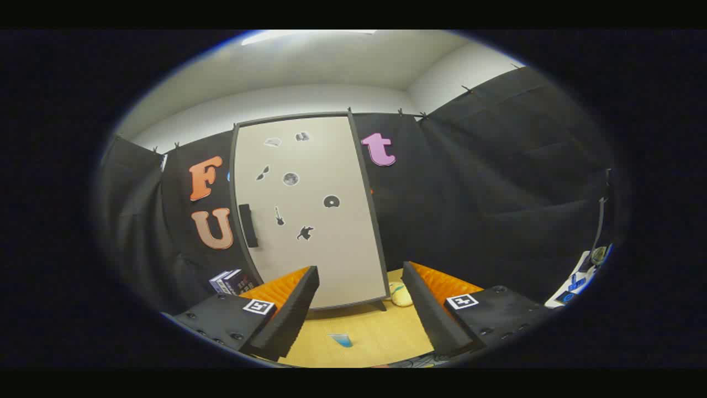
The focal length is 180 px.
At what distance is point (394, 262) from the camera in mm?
1118

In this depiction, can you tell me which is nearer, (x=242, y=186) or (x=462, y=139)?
(x=242, y=186)

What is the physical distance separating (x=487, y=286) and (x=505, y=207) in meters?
0.65

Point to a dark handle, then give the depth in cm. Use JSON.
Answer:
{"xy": [248, 225], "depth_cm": 43.8}

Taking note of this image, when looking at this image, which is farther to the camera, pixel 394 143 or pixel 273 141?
pixel 394 143

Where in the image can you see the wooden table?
(381, 331)

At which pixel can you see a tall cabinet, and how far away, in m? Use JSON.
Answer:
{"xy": [309, 209], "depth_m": 0.491}

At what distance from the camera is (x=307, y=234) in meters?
0.48

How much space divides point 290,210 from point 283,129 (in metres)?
0.30

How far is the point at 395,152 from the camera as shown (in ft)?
3.96

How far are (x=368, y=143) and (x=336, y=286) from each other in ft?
3.40

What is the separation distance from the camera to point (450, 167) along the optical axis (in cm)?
115.9

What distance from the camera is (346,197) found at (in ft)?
1.69

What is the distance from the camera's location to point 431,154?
1.27 meters

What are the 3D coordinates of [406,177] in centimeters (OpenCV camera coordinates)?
(33.4, -22.8, 119.6)

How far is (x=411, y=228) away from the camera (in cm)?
116.2

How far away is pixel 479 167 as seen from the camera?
37.95 inches

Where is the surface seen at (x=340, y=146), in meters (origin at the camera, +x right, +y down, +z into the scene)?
(-0.052, -0.211, 0.527)

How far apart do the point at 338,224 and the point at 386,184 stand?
0.73 meters
